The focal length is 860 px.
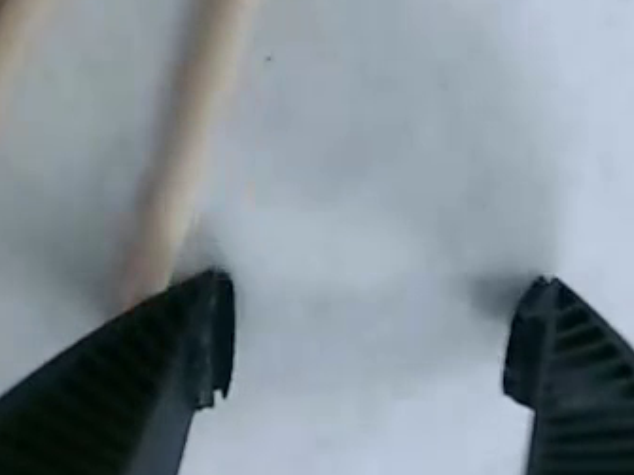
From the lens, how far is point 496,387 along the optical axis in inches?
5.99

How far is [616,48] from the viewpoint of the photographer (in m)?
0.13

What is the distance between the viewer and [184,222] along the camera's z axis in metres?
0.13

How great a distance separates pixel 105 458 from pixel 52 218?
4.6 centimetres

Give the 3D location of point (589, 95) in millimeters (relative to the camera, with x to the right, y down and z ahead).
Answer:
(40, -21, 129)

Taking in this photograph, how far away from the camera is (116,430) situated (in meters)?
0.10

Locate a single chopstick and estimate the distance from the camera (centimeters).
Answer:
(228, 17), 11.6 centimeters

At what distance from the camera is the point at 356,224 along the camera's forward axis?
0.13 meters

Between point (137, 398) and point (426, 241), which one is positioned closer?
point (137, 398)

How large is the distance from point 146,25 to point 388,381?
7.2 cm

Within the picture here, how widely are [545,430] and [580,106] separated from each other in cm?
5.4

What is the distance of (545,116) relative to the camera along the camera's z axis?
0.13 m

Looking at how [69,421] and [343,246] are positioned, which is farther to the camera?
[343,246]

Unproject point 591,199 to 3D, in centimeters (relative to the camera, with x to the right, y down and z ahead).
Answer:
(4.2, -0.6, 13.7)

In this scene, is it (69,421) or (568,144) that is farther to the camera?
(568,144)

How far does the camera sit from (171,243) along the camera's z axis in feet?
0.43

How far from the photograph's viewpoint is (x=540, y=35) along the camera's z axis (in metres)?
0.12

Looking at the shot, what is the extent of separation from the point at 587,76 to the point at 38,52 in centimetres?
7.9
